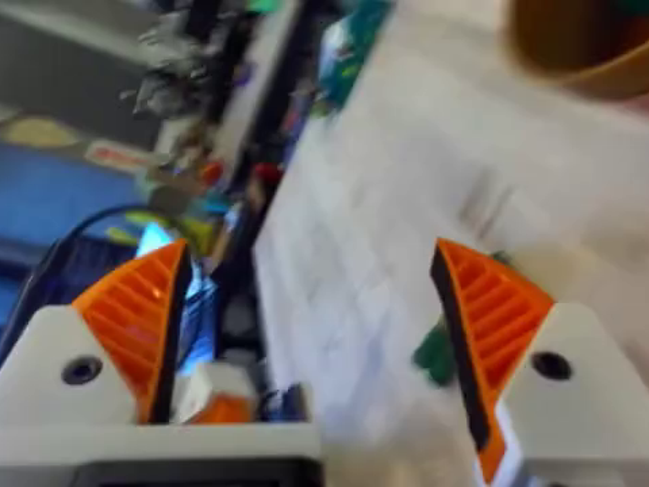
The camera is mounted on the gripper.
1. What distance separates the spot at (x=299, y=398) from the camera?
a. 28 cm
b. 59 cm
b
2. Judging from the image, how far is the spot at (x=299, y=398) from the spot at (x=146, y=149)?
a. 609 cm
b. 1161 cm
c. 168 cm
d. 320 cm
d
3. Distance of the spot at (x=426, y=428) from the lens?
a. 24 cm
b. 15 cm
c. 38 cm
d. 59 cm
c
